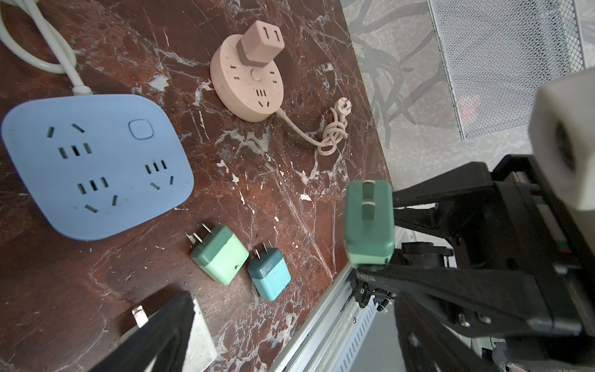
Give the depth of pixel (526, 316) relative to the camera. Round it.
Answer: 9cm
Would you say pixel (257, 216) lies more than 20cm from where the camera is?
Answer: yep
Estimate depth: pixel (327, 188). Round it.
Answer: 41cm
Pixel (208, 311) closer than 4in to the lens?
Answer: nope
